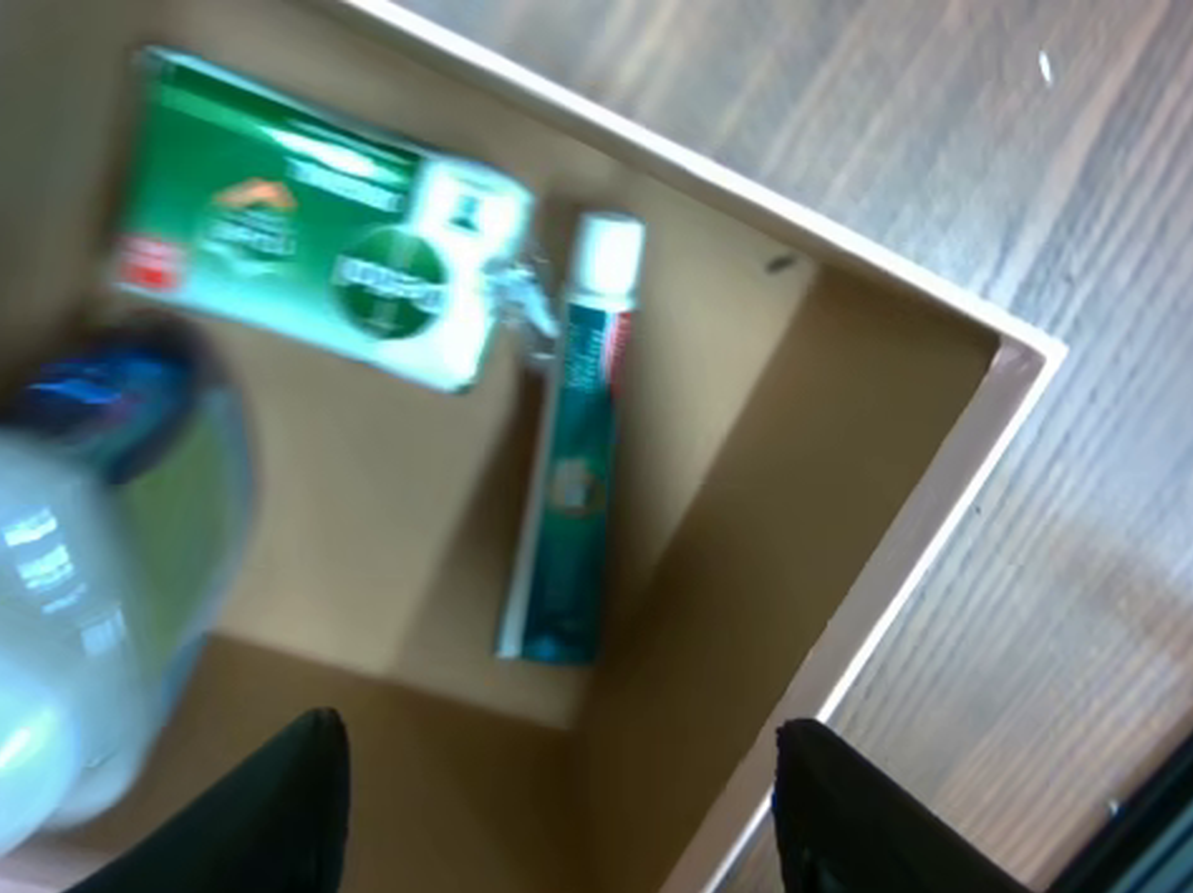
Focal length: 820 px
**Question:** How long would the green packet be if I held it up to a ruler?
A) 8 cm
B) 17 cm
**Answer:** A)

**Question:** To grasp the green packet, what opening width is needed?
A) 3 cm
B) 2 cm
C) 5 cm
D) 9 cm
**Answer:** C)

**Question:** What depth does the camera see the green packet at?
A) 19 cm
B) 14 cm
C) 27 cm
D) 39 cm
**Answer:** A)

